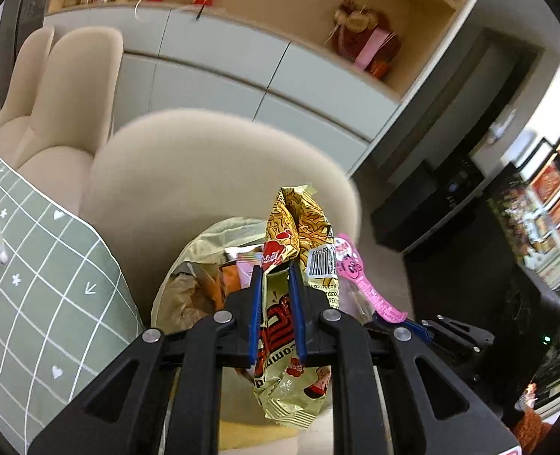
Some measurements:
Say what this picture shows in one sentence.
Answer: A gripper holds up a crinkled gold and red wrapper near beige chairs and a table with a checked cloth.
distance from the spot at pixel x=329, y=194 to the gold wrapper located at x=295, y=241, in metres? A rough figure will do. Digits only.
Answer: 0.18
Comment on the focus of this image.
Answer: The wrapper in the gripper is fairly sharp, while parts of the background look softer.
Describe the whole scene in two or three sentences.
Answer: A dark gripper holds a shiny gold and red wrapper in an indoor room, above an open bag with more packaging in it. Beige chairs stand beside a table with a green-grey checked cloth. Pale cabinets with a wooden shelf are in the background, and dark furniture is on the right.
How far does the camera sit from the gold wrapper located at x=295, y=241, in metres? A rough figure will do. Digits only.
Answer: 0.12
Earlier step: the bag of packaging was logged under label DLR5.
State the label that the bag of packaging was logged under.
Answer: DLR5
